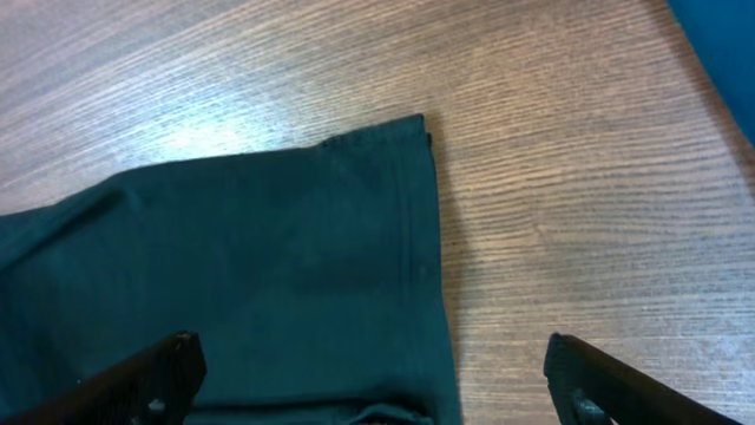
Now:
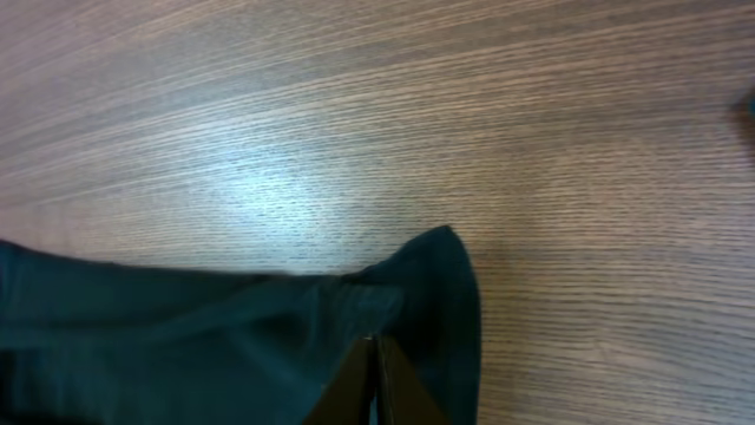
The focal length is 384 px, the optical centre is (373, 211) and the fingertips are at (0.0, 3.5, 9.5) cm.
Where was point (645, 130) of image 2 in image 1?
[552, 5]
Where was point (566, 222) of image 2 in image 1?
[490, 114]
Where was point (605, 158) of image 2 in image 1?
[518, 42]
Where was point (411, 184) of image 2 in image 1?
[335, 106]
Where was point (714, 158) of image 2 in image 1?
[619, 21]
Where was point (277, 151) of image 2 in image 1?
[198, 99]
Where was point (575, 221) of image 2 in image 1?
[498, 111]
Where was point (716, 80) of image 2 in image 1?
out of view
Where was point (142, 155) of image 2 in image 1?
[59, 131]
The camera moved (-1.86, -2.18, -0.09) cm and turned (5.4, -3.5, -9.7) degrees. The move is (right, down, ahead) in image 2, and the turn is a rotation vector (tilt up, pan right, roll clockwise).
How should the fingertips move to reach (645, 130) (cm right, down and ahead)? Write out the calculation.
Match in image 1: (552, 5)
Lens distortion: small
Corrected for the turn = (552, 5) rotated by (-5.4, 3.5, 9.7) degrees = (602, 78)
Shift in y = 78 - 130 = -52 px
Pixels from centre = 78 - 211 = -133 px
Depth = (focal length · move down - pixels from centre · move ahead) / shift = (384 · (-2.18) - (-133) · (-0.09)) / (-52) = (-837.12 - 11.97) / (-52) = -849.09 / (-52) = 16.3 cm
Right of the camera ≈ 11.7 cm
Down from the camera ≈ -3.5 cm
From the fingertips = (right, down, depth) - fingertips = (11.7, -3.5, 16.3) - (0.0, 3.5, 9.5) = (11.7, -7.0, 6.8) cm
Between the fingers? no
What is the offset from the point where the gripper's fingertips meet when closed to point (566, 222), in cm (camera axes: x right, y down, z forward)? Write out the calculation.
Match in image 1: (490, 114)
Lens distortion: small
Corrected for the turn = (490, 114) rotated by (-5.4, 3.5, 9.7) degrees = (526, 173)
Shift in y = 173 - 222 = -49 px
Pixels from centre = 173 - 211 = -38 px
Depth = (focal length · move down - pixels from centre · move ahead) / shift = (384 · (-2.18) - (-38) · (-0.09)) / (-49) = (-837.12 - 3.42) / (-49) = -840.54 / (-49) = 17.2 cm
Right of the camera = (x - centre x) · depth / focal length = (566 - 373) · 17.2 / 384 = 8.6 cm
Down from the camera = (y - centre y) · depth / focal length = (222 - 211) · 17.2 / 384 = 0.5 cm
From the fingertips = (right, down, depth) - fingertips = (8.6, 0.5, 17.2) - (0.0, 3.5, 9.5) = (8.6, -3.0, 7.7) cm
Between the fingers? no
